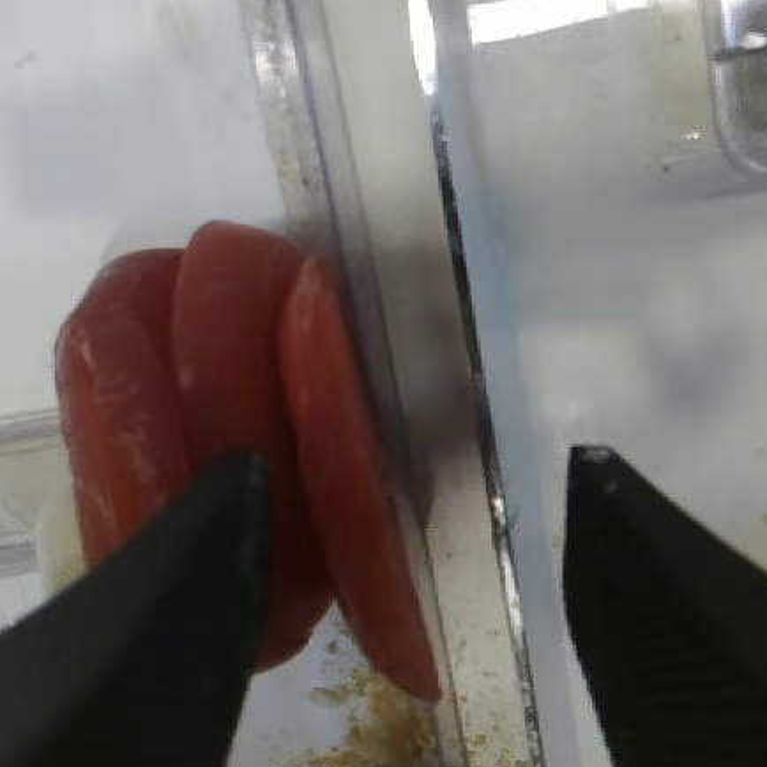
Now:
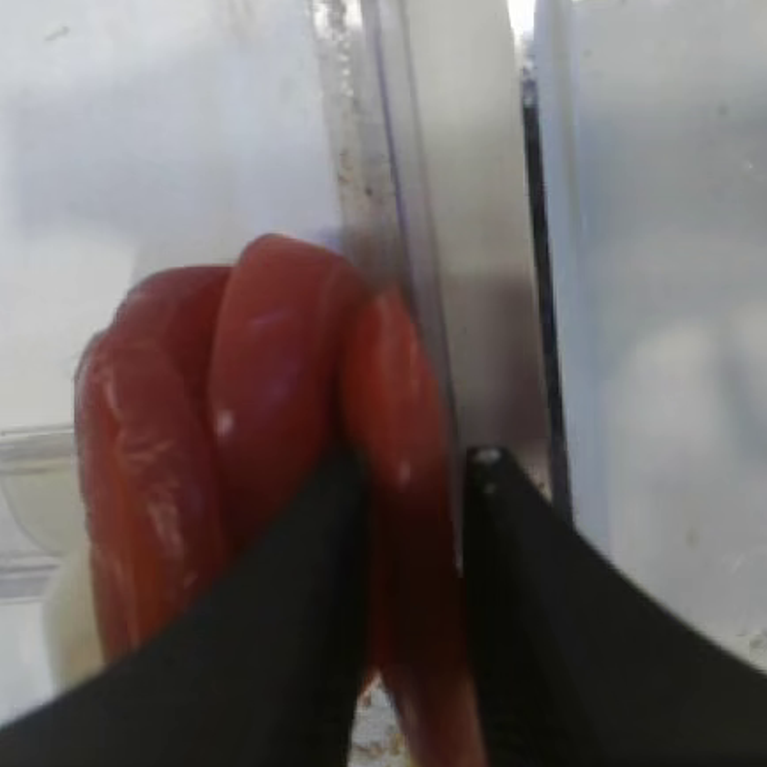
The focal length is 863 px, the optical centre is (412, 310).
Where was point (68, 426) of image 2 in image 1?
[47, 407]
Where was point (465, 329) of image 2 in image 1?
[396, 298]
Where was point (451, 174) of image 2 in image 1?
[375, 163]
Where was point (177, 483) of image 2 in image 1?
[147, 413]
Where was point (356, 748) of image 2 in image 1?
[318, 696]
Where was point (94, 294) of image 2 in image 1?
[66, 287]
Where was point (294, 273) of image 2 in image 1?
[239, 243]
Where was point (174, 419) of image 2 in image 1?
[142, 363]
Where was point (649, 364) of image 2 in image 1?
[555, 319]
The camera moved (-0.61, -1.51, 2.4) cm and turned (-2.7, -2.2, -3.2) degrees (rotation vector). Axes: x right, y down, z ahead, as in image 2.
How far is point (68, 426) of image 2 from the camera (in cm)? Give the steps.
In image 1: (47, 407)
Lens distortion: small
Corrected for the turn = (47, 407) rotated by (2.7, 2.2, 3.2) degrees = (83, 346)
Disparity in y = 346 - 426 = -80 px
Pixels from centre = 346 - 310 = 36 px
Depth = (focal length * move down - pixels from centre * move ahead) / disparity = (863 * (-1.51) - 36 * 2.4) / (-80) = (-1303.13 - 86.4) / (-80) = -1389.53 / (-80) = 17.4 cm
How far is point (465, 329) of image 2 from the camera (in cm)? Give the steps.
In image 1: (396, 298)
Lens distortion: small
Corrected for the turn = (396, 298) rotated by (2.7, 2.2, 3.2) degrees = (431, 257)
Disparity in y = 257 - 329 = -72 px
Pixels from centre = 257 - 310 = -53 px
Depth = (focal length * move down - pixels from centre * move ahead) / disparity = (863 * (-1.51) - (-53) * 2.4) / (-72) = (-1303.13 - (-127.2)) / (-72) = -1175.93 / (-72) = 16.3 cm
